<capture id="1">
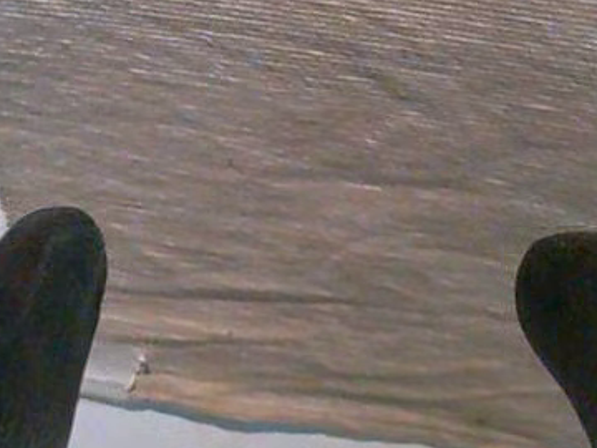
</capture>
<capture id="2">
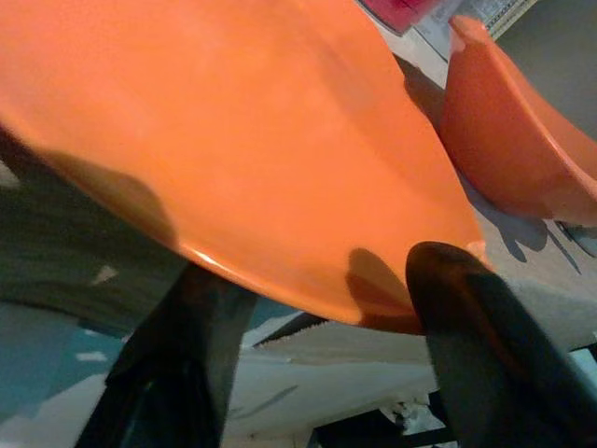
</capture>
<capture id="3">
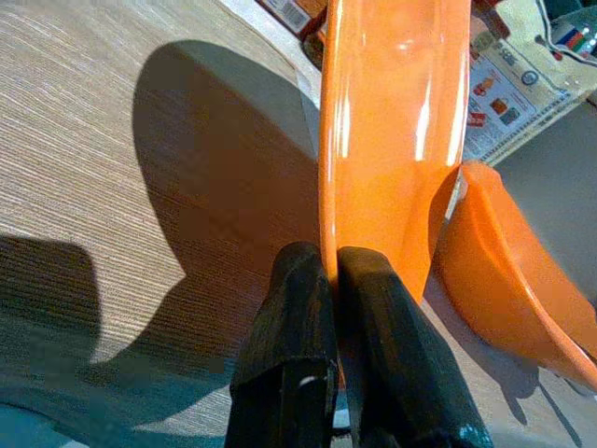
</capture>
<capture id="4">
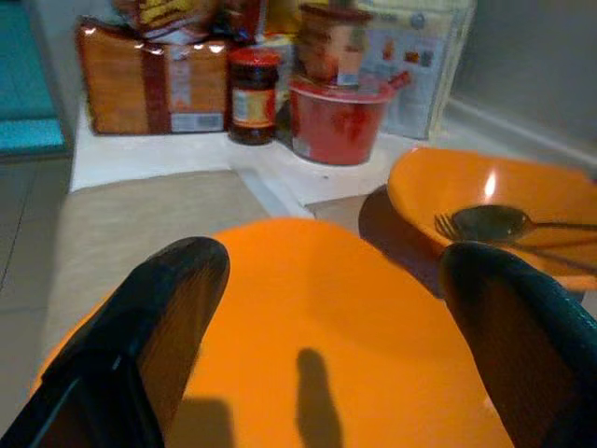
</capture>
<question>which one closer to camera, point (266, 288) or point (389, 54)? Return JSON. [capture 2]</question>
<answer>{"estimate": "point (266, 288)"}</answer>
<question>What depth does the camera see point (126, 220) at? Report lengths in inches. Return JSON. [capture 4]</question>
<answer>{"estimate_in": 12.8}</answer>
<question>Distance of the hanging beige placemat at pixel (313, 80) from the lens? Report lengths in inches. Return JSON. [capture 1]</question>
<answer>{"estimate_in": 6.9}</answer>
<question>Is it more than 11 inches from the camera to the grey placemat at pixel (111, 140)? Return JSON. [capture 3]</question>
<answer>{"estimate": false}</answer>
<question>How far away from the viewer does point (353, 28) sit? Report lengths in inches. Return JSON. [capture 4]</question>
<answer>{"estimate_in": 16.2}</answer>
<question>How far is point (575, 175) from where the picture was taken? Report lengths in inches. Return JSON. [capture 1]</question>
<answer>{"estimate_in": 7.4}</answer>
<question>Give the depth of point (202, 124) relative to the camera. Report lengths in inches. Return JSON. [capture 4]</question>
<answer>{"estimate_in": 19.8}</answer>
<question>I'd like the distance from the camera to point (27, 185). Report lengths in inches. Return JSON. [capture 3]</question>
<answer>{"estimate_in": 4.0}</answer>
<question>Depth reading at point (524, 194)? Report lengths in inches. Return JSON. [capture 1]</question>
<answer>{"estimate_in": 7.7}</answer>
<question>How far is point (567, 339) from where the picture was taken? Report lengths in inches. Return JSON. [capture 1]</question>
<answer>{"estimate_in": 3.7}</answer>
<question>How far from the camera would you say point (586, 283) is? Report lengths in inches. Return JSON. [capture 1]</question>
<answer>{"estimate_in": 3.5}</answer>
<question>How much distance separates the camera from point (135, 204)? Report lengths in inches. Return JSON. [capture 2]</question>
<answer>{"estimate_in": 2.6}</answer>
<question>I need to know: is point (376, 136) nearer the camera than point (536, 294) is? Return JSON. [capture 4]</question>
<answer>{"estimate": false}</answer>
